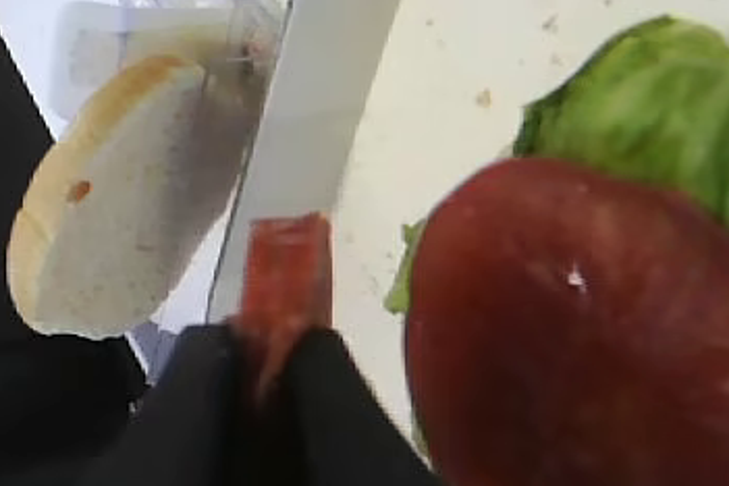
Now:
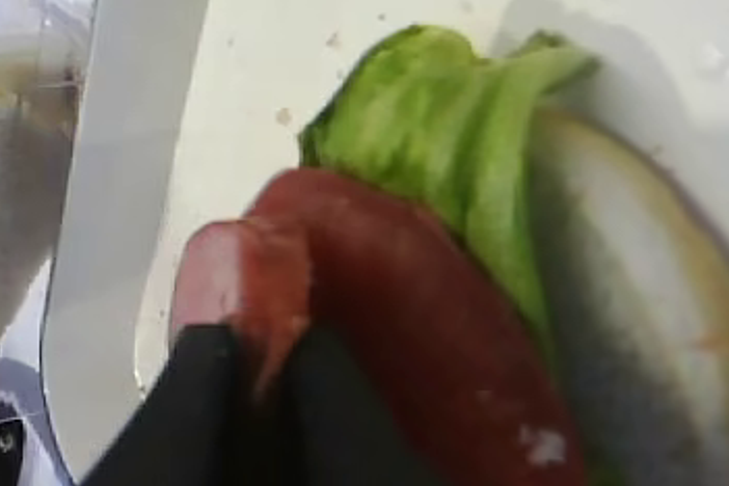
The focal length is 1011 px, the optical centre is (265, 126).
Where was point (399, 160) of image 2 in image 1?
[646, 143]
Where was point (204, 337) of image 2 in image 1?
on the gripper
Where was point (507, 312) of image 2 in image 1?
out of view
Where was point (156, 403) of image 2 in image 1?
on the gripper
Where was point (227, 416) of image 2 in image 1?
on the gripper
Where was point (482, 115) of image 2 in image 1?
out of view
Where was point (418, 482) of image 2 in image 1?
on the gripper
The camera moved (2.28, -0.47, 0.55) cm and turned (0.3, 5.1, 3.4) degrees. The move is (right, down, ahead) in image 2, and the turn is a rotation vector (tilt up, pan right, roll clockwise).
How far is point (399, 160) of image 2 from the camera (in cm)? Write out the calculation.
Same point in image 1: (646, 143)
Lens distortion: small
Corrected for the turn = (646, 143) rotated by (-0.3, -5.1, -3.4) degrees = (547, 128)
Parallax in x = 547 - 399 = 148 px
Pixels from centre = 547 - 265 = 282 px
Depth = (focal length * move right - pixels from centre * move ahead) / parallax = (1011 * 2.28 - 282 * 0.55) / 148 = (2305.08 - 155.1) / 148 = 2149.98 / 148 = 14.5 cm
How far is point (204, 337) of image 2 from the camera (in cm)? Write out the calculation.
Same point in image 1: it moves with the camera, so can't triangulate
Depth by eye ≈ 11.2 cm
